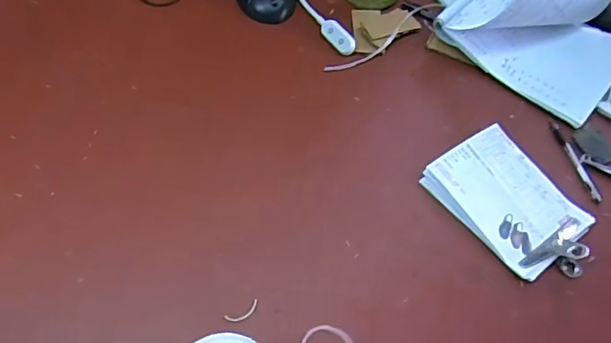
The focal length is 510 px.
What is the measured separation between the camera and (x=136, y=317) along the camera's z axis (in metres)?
0.677

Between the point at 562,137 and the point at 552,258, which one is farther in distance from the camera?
the point at 562,137

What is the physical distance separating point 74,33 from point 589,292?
0.897 metres

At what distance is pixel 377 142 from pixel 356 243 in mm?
181

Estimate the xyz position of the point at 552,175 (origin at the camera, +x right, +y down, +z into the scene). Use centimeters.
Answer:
(38.8, 0.6, 80.0)

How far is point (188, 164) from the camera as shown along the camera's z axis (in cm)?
79.4

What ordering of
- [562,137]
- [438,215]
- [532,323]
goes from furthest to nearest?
[562,137] → [438,215] → [532,323]

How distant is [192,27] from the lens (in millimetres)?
932

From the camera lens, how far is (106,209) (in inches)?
29.33

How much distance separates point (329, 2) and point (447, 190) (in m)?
0.447

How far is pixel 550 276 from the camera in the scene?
0.714 meters

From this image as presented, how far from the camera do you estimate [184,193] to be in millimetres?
768

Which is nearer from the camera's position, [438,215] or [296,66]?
[438,215]

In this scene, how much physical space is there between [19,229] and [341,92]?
536mm

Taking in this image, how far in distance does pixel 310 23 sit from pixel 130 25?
1.058ft

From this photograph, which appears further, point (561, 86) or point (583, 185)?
point (561, 86)

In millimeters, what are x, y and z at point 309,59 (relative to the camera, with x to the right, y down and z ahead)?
(6, -196, 896)

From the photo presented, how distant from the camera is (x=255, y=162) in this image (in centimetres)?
79.7

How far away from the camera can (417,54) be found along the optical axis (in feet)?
3.036

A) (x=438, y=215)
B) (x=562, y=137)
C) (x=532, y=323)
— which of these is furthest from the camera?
(x=562, y=137)

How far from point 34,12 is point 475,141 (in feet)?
2.521

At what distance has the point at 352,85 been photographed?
0.876m

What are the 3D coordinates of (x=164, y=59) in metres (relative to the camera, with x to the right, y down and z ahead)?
(-0.245, -0.195, 0.890)
